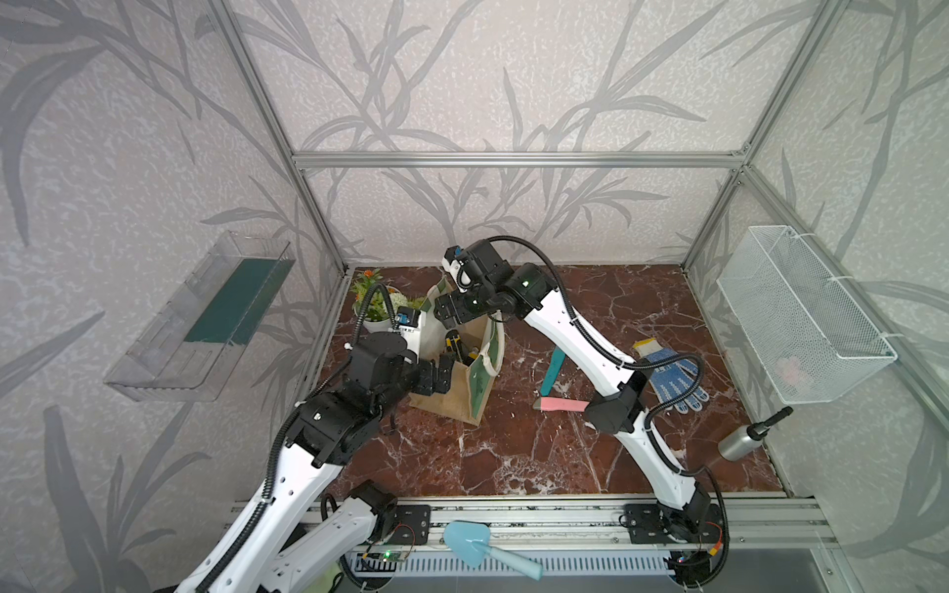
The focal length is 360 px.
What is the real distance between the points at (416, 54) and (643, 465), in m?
0.944
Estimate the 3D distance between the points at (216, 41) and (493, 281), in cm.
75.6
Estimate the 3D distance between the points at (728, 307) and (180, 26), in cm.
125.3
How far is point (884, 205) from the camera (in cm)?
64.4
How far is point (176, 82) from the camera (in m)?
0.647
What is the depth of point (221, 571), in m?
0.379
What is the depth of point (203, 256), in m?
0.703
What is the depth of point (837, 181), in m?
0.732
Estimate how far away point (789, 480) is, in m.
0.849
